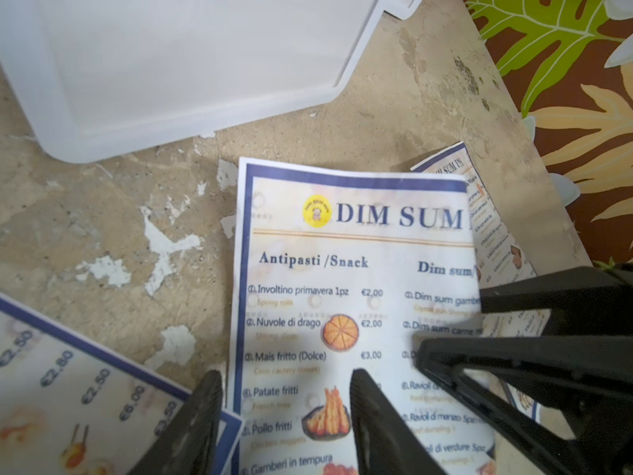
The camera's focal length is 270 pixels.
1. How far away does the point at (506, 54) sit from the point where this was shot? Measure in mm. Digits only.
527
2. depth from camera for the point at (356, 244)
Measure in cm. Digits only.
11.9
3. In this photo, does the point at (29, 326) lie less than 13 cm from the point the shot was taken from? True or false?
True.
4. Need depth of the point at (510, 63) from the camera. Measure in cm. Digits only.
52.7
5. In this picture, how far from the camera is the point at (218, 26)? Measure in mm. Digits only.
92
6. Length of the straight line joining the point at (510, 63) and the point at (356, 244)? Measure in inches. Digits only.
24.0
